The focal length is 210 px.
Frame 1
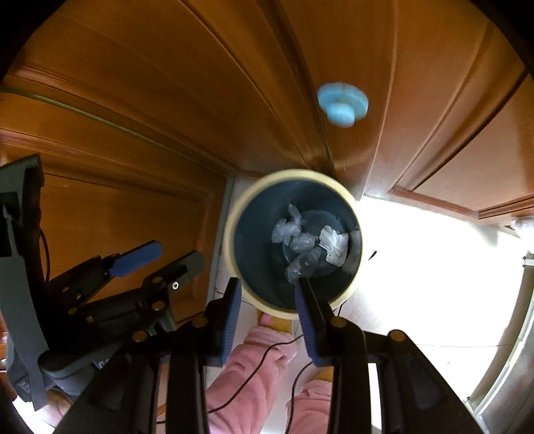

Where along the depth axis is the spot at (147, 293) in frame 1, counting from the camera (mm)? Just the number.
103
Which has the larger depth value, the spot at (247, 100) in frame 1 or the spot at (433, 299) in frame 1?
spot at (433, 299) in frame 1
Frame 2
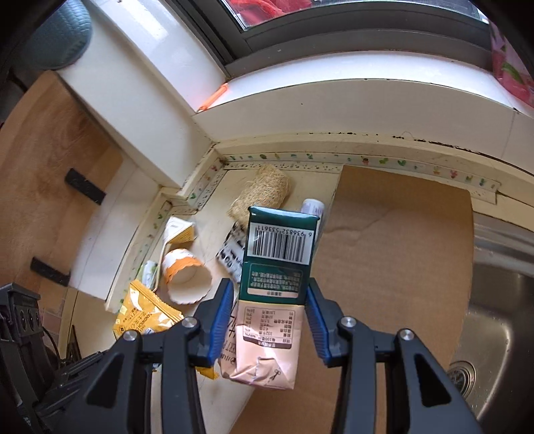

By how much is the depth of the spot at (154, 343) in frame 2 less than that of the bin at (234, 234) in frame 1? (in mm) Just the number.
298
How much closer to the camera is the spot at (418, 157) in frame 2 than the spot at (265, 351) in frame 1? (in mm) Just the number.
226
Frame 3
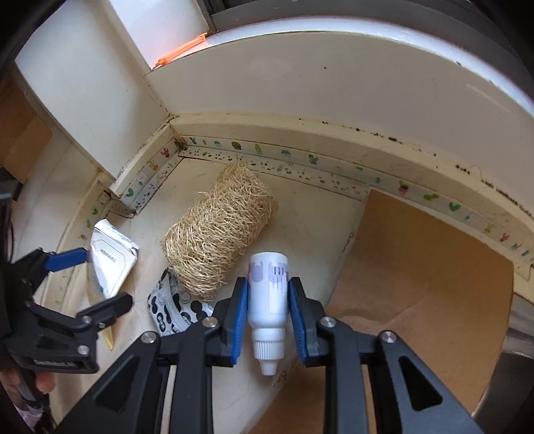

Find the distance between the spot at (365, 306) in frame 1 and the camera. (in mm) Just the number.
467
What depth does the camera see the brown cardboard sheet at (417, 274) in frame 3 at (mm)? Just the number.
107
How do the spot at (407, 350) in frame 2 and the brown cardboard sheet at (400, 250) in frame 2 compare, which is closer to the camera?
spot at (407, 350) in frame 2
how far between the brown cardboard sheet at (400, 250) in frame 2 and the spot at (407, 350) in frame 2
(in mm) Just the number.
131
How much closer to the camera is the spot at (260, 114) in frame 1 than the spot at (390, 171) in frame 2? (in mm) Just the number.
30
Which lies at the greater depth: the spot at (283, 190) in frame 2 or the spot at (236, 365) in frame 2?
spot at (283, 190) in frame 2
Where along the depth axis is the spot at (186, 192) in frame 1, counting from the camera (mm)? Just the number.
442
